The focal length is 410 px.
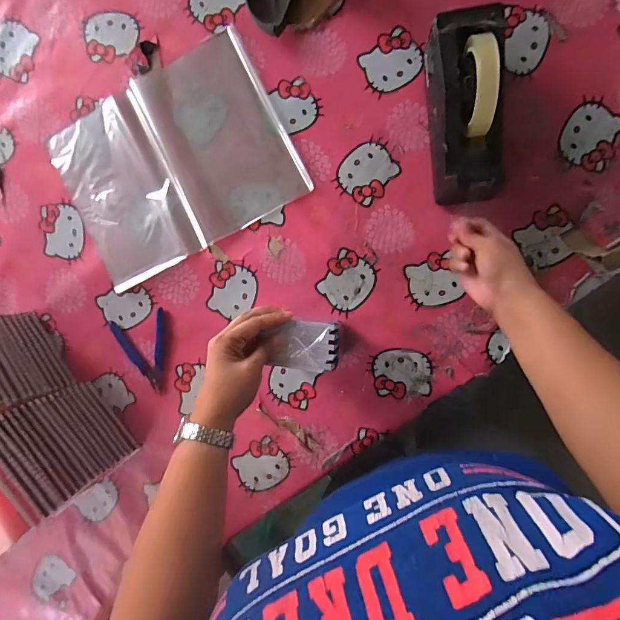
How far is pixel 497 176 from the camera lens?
1.532 feet

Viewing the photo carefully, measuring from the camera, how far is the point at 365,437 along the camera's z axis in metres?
0.593

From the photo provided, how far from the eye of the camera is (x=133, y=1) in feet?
1.906

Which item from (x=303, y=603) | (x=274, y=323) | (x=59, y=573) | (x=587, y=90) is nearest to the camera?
(x=303, y=603)

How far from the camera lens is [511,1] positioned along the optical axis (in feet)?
1.733

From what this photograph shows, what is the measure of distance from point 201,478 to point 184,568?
0.078m

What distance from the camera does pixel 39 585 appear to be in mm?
665

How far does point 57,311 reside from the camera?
637 millimetres

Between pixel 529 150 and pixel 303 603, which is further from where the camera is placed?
pixel 529 150

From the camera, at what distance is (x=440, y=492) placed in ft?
0.846

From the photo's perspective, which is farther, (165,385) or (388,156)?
(165,385)

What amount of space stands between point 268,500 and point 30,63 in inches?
28.99

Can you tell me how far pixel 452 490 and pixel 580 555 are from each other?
73 mm

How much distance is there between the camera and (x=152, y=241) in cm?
60.8

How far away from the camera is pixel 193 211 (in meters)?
0.590

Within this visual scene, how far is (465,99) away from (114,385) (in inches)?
24.30

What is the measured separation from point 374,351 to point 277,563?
0.351 meters

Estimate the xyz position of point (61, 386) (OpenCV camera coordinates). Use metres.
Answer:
(-0.359, 0.110, 0.604)

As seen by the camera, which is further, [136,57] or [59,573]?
[59,573]

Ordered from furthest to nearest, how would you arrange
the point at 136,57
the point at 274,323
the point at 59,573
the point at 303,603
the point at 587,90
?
1. the point at 59,573
2. the point at 136,57
3. the point at 587,90
4. the point at 274,323
5. the point at 303,603

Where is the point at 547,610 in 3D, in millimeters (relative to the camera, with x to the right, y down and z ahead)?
(104, 132, 179)

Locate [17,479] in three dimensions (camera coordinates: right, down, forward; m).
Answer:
(-0.324, 0.188, 0.465)

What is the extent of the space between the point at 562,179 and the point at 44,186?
0.737 m
